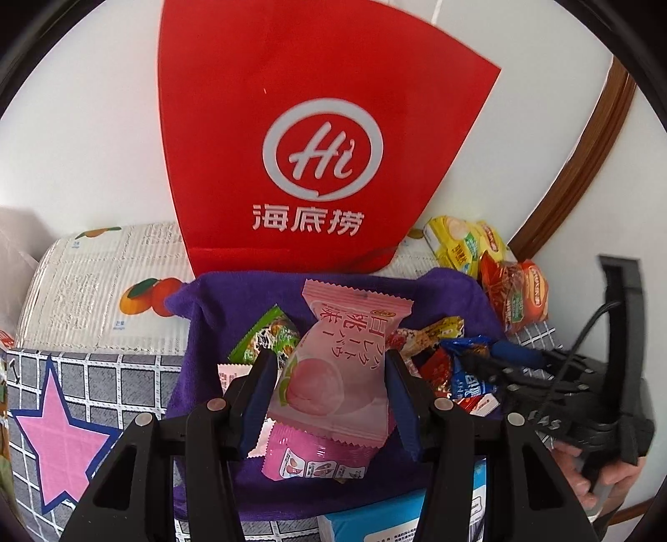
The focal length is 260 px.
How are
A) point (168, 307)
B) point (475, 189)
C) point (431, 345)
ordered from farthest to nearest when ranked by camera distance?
point (475, 189), point (431, 345), point (168, 307)

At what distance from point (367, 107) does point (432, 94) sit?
0.048 metres

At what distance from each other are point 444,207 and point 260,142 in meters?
0.355

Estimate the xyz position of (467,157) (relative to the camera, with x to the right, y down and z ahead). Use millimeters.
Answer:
(214, -203, 314)

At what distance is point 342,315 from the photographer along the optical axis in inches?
4.54

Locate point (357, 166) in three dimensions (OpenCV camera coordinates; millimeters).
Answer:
(21, -90, 170)

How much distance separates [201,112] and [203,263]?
14.9cm

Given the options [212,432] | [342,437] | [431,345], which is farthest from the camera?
[431,345]

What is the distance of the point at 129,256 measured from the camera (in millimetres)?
244

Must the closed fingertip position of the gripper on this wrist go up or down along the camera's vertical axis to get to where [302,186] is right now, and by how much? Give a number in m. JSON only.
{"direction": "up", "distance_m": 0.112}

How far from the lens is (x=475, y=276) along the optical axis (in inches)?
12.86

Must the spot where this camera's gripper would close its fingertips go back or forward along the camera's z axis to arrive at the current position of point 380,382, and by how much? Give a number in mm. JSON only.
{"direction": "back", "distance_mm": 26}

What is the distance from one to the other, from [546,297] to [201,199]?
0.506 metres

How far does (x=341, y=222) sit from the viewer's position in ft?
0.718

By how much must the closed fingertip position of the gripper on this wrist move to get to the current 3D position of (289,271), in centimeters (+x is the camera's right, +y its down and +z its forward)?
(-4.1, -5.3, 12.9)

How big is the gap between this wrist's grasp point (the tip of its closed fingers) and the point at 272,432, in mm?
83

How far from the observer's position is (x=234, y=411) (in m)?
0.072

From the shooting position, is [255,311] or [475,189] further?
[475,189]

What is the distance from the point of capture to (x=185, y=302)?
199 millimetres

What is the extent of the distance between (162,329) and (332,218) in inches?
7.61

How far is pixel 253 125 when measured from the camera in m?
0.130

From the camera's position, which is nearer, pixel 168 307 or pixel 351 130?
pixel 351 130

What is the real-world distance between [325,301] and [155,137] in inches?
10.45

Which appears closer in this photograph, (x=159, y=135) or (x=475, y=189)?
(x=159, y=135)

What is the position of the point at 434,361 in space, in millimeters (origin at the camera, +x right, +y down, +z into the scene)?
(103, 70, 227)

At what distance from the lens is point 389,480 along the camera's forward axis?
16.3 cm

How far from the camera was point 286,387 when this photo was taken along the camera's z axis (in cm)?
10.6
